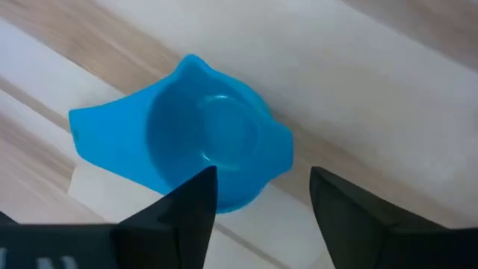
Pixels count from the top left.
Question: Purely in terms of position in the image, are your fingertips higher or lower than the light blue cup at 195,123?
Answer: The fingertips are lower in the image.

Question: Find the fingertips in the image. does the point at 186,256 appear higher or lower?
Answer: In the image, the point at 186,256 appears lower than the fingertips.

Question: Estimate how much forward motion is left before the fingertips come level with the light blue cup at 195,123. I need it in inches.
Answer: I'd say 0.3 in.

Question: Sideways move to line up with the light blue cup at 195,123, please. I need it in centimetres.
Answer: Looks like 3.2 cm to the left.

